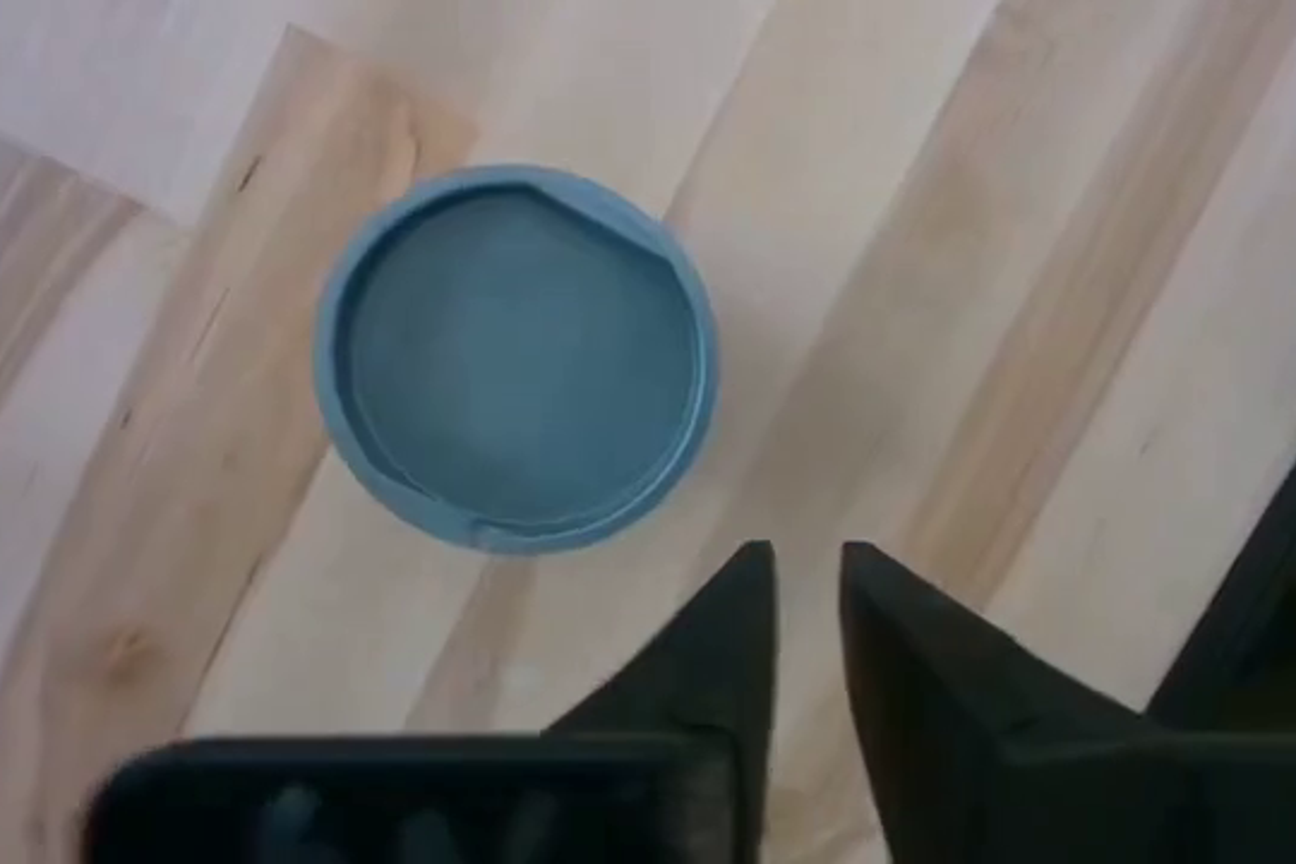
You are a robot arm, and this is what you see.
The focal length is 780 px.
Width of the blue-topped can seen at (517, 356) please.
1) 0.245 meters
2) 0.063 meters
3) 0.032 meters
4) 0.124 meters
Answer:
2
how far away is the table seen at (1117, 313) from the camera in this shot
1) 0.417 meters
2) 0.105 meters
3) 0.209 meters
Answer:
3
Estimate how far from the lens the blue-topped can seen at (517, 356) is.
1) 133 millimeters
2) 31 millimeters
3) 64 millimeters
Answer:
1
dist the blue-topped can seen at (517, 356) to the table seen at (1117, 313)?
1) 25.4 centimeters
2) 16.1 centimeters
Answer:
2
